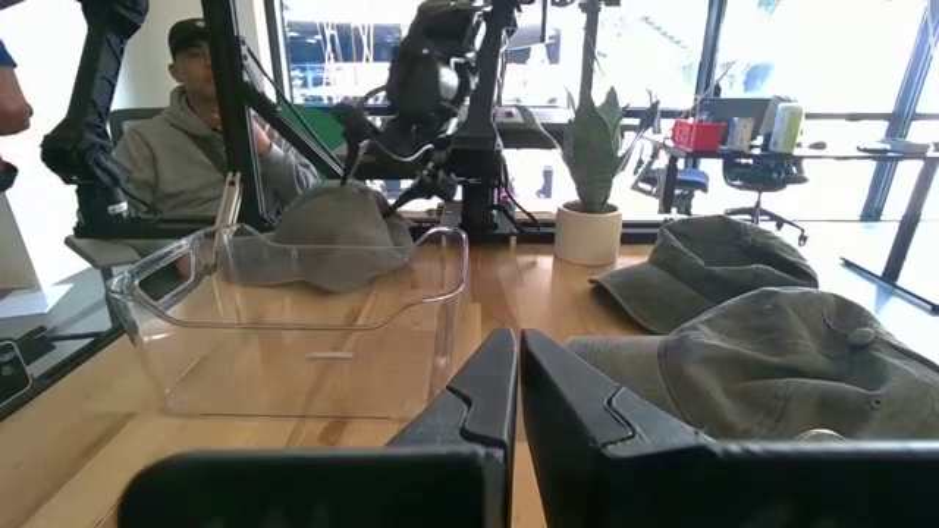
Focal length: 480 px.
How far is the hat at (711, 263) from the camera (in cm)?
58.1
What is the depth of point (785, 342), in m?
0.340
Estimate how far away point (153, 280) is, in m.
0.348
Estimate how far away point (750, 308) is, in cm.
37.3
